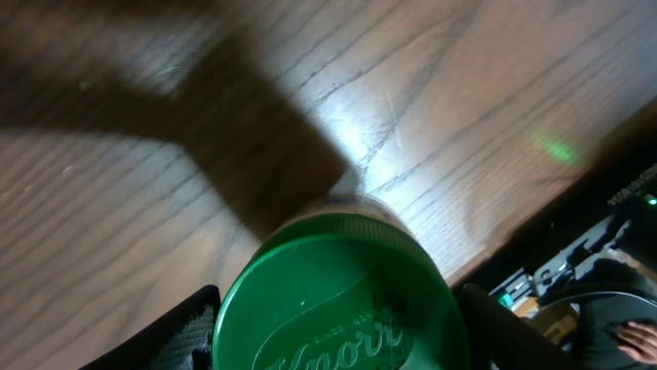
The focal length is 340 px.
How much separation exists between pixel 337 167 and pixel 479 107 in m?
0.080

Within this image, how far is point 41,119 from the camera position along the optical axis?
10.0cm

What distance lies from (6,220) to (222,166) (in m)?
0.072

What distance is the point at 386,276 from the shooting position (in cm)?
8.1

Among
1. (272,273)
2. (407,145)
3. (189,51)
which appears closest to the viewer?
(272,273)

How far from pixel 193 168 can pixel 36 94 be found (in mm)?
49

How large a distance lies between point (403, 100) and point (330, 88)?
0.119 ft

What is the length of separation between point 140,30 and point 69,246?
8.6 cm

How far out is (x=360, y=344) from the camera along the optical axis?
0.273 feet

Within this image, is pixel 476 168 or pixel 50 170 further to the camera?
pixel 476 168

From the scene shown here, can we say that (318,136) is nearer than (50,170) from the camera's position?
No

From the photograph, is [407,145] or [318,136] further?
[407,145]

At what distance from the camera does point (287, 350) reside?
0.083 metres

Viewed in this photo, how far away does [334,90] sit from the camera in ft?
0.432

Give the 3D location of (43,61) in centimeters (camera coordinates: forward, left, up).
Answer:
(9.3, 7.9, 3.4)

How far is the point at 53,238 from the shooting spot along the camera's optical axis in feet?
0.400

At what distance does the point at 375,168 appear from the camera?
0.164 metres

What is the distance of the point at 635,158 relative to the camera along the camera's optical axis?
247 millimetres

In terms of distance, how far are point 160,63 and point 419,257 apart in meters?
0.096

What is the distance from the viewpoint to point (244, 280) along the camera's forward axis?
0.261 feet

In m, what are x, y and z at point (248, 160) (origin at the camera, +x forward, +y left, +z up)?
(0.135, 0.032, 0.010)

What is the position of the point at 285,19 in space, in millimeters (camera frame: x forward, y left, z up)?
(111, 14, 55)

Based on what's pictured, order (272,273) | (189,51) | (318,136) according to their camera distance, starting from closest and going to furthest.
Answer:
(272,273) → (189,51) → (318,136)
